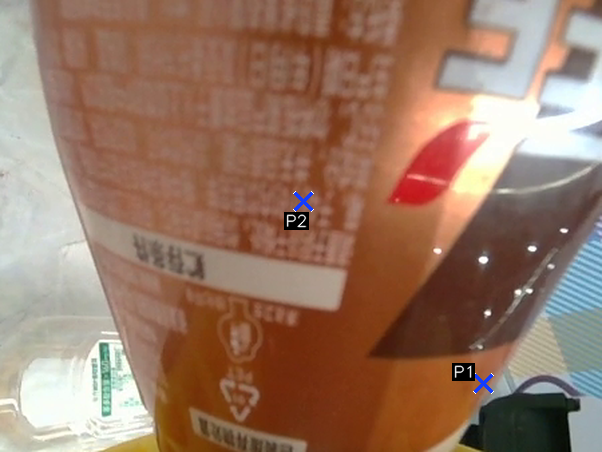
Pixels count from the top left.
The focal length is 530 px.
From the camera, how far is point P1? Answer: 6.0 cm
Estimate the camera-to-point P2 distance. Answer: 4.7 cm
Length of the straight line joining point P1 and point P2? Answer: 3.2 cm
